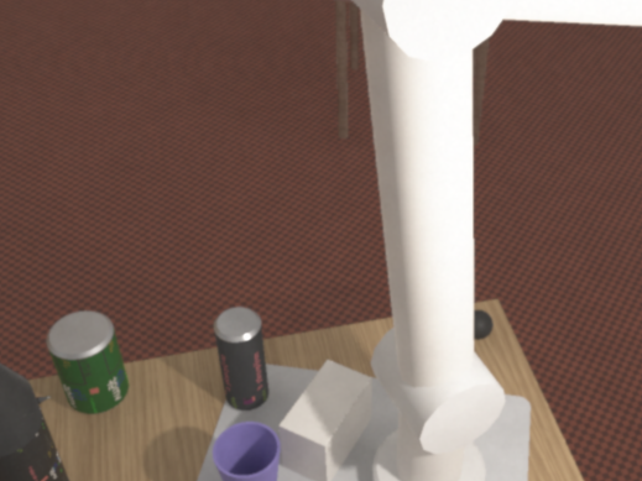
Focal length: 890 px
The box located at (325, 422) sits 97.5 cm from the camera.
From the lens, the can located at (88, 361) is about 103.2 cm away.
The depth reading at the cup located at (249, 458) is 99.8 cm.
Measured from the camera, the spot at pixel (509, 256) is 220.9 cm away.
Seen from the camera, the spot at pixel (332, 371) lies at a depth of 102.8 cm.
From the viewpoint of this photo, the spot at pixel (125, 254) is 226.3 cm away.
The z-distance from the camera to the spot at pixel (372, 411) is 108.1 cm.
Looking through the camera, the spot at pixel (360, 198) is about 239.7 cm away.
